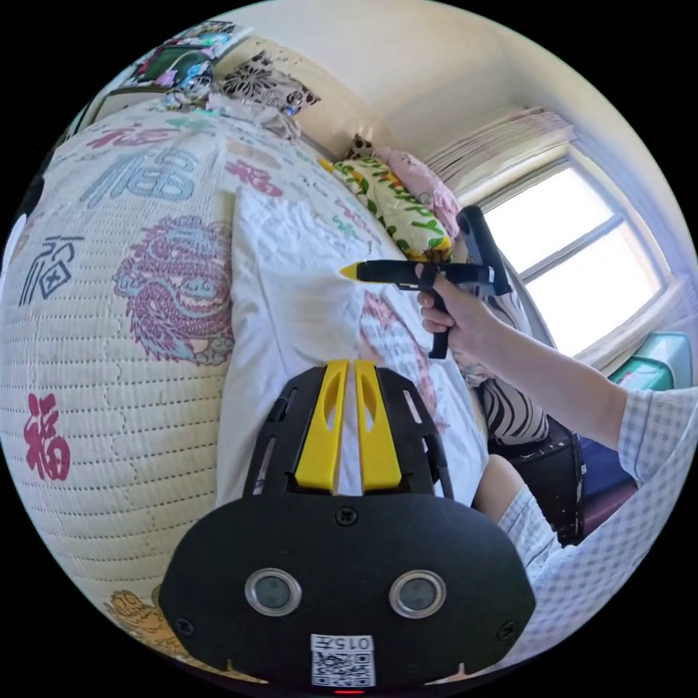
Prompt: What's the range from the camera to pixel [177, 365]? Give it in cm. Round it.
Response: 11 cm

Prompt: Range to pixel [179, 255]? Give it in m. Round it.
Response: 0.13 m

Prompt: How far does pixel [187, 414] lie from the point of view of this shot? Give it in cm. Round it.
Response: 10 cm

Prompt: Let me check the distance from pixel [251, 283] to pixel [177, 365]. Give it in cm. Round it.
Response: 11 cm

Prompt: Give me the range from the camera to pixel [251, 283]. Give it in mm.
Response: 177 mm

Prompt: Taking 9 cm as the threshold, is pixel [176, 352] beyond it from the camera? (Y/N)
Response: Y

